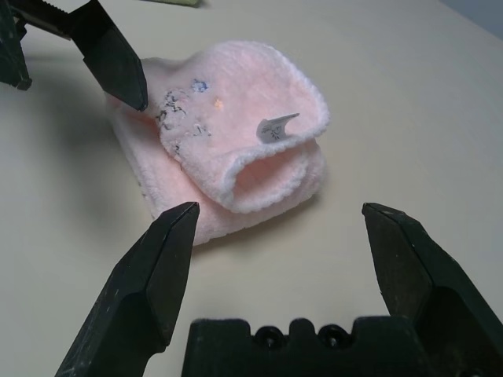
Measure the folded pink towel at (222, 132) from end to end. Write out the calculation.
True span ~ 15.5 cm
Opposite edges: (134, 170), (319, 91)
Span in pixels = sqrt((319 - 134)**2 + (170 - 91)**2) = 201 px
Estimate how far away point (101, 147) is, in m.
0.229
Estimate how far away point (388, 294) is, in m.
0.097
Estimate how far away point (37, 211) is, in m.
0.183
